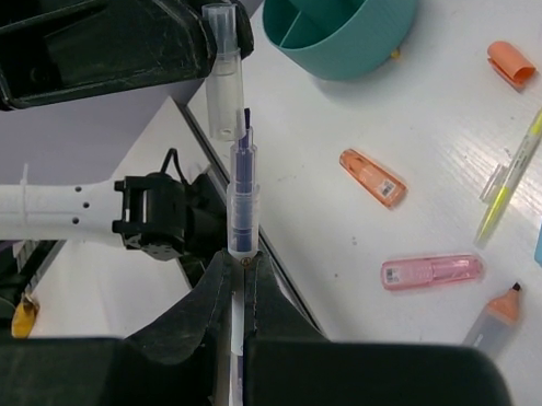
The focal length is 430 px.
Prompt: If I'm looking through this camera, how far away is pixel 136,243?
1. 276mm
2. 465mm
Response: 2

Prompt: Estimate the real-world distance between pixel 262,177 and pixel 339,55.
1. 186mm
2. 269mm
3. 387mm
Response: 1

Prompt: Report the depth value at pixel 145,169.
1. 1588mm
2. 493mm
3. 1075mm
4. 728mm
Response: 4

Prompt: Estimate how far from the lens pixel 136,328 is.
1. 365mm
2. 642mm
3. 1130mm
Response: 2

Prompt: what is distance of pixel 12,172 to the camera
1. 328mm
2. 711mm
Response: 2

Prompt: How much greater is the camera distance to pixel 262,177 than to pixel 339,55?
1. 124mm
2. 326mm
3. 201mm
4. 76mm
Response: 1

